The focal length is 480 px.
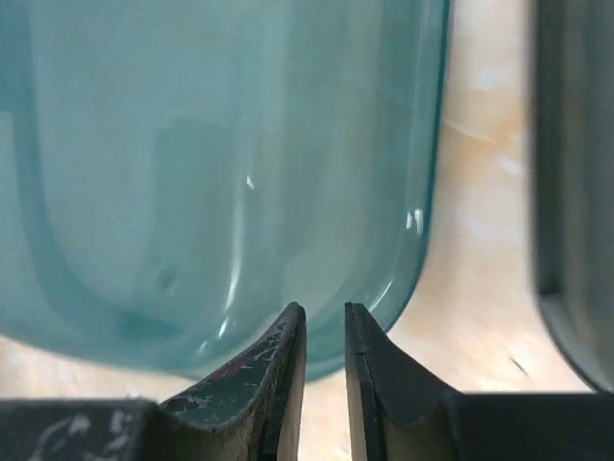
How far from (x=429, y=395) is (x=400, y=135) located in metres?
0.133

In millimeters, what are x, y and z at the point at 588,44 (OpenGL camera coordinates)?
(95, 63, -156)

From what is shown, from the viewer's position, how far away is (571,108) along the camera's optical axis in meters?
0.161

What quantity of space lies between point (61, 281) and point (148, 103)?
125mm

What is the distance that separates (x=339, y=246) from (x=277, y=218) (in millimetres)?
33

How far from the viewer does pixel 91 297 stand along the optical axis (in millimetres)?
285

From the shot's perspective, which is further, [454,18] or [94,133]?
[94,133]

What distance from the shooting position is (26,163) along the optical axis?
0.290 metres

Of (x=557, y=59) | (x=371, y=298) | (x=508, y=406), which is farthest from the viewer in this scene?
(x=371, y=298)

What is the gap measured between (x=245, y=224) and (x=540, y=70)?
0.455 ft

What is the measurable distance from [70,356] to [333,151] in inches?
8.58

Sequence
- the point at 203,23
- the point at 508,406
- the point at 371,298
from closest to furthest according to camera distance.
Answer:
the point at 508,406 < the point at 371,298 < the point at 203,23

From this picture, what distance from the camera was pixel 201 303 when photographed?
0.247m

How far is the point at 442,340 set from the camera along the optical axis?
19.3 centimetres

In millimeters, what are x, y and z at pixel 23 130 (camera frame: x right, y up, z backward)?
(-163, 58, -287)

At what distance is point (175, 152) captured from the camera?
242 mm

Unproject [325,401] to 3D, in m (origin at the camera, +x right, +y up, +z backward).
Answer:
(0.009, -0.081, -0.223)

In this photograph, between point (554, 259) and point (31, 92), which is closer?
point (554, 259)

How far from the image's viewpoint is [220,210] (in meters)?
0.234

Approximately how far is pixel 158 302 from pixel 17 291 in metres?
0.110

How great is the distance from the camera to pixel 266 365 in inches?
3.64

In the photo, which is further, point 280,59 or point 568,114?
point 280,59

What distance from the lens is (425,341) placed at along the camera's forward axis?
196 mm
